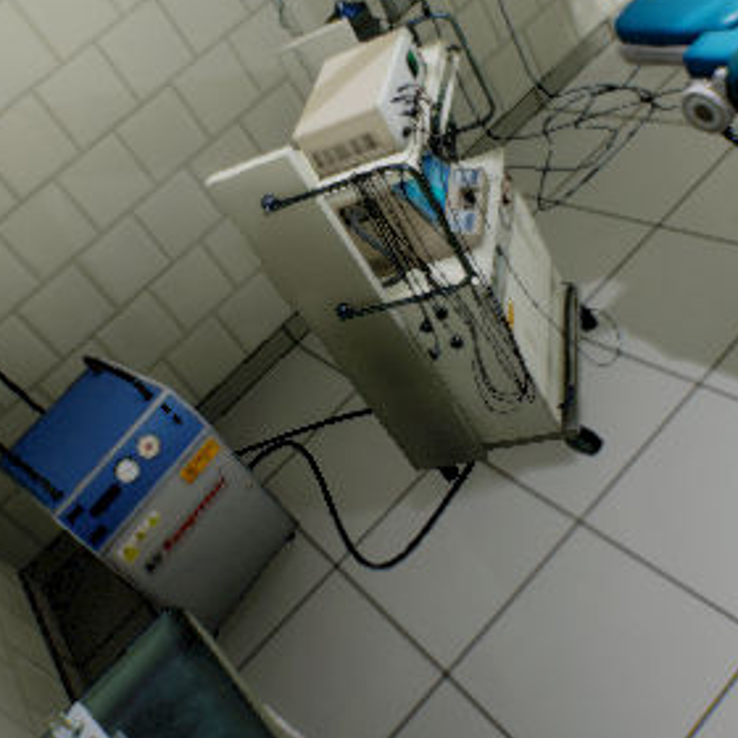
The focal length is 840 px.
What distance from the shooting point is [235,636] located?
8.16 feet

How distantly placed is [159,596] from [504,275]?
122 centimetres

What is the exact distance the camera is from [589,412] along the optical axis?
2.42m

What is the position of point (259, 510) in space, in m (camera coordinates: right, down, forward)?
(-0.32, 0.39, 2.41)

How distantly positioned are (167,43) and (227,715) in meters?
2.16

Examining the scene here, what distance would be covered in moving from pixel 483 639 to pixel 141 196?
1.76 meters

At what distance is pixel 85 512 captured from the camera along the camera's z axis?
2.09 metres

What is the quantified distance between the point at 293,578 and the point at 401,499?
393mm

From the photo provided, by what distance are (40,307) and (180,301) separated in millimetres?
492

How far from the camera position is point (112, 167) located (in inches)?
106

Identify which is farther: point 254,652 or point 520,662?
point 254,652

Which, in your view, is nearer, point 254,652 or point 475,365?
point 475,365

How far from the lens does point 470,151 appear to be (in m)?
3.50

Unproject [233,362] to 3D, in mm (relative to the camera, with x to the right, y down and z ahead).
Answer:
(-529, -35, 3219)

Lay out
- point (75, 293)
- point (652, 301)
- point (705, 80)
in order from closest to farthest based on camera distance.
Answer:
point (705, 80) < point (652, 301) < point (75, 293)

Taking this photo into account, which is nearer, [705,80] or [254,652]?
[705,80]

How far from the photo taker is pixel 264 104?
2.93 m

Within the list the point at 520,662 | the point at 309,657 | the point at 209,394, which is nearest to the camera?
the point at 520,662

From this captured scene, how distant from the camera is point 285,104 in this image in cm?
298

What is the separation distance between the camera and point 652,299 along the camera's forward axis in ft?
8.51

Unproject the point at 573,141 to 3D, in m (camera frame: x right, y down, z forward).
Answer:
(0.81, -0.92, 3.36)

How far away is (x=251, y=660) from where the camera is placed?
241 centimetres

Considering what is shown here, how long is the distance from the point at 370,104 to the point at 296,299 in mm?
507
